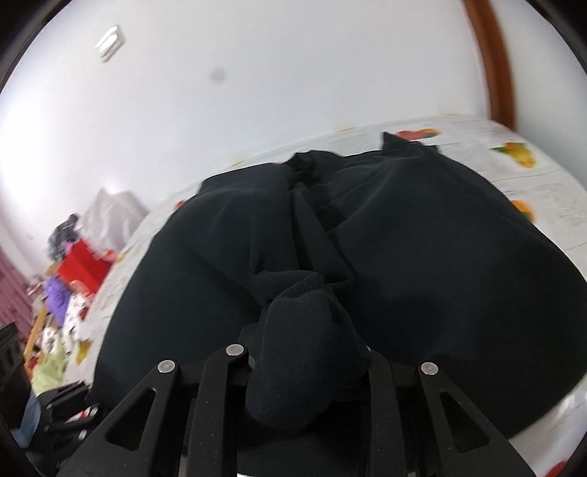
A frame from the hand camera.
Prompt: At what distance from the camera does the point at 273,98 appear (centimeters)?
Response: 37.7

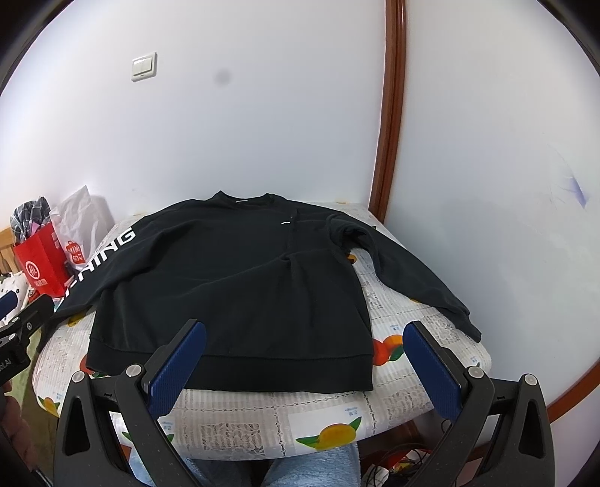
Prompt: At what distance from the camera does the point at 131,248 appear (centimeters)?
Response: 46.0

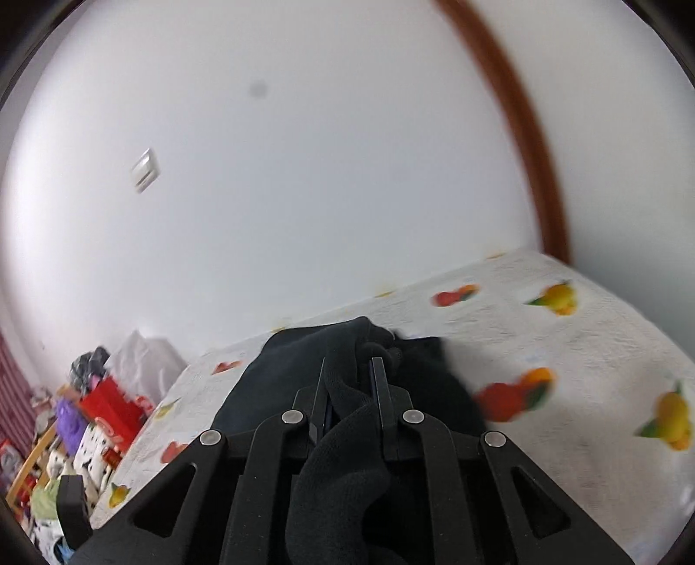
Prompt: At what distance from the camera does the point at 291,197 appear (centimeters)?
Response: 48.4

